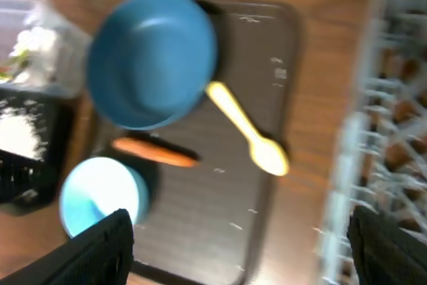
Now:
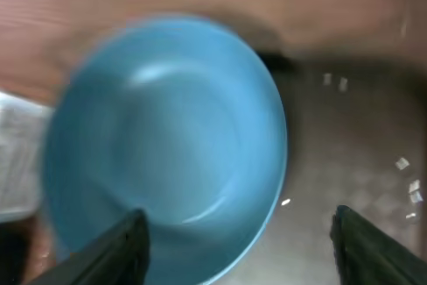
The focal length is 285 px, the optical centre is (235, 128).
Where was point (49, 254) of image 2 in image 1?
[89, 118]
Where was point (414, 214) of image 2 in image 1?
[276, 84]
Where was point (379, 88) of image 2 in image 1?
[271, 22]
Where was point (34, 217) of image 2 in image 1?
[79, 98]
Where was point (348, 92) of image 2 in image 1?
[256, 24]
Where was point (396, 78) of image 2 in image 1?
[281, 17]
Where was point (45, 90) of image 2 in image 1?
[82, 25]
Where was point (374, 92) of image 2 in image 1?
[269, 24]
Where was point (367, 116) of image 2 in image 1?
[264, 37]
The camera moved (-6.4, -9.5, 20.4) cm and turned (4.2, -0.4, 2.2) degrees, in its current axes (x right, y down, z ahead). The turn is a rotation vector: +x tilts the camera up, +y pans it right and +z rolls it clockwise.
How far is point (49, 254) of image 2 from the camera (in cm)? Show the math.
Match in image 1: (89, 118)
Lens distortion: small
Corrected for the turn = (89, 118) rotated by (-4.2, 0.4, -2.2) degrees = (92, 144)
Shift in y = 144 - 254 = -110 px
Pixels from centre = 144 - 128 = 16 px
Depth = (focal length × move down - pixels from centre × move ahead) / shift = (285 × (-9.5) - 16 × 20.4) / (-110) = (-2707.5 - 326.4) / (-110) = -3033.9 / (-110) = 27.6 cm
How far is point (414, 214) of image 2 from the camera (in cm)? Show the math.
Match in image 1: (276, 84)
Lens distortion: small
Corrected for the turn = (276, 84) rotated by (-4.2, 0.4, -2.2) degrees = (276, 104)
Shift in x = 276 - 414 = -138 px
Pixels from centre = 276 - 235 = 41 px
Depth = (focal length × move right - pixels from centre × move ahead) / shift = (285 × (-6.4) - 41 × 20.4) / (-138) = (-1824 - 836.4) / (-138) = -2660.4 / (-138) = 19.3 cm
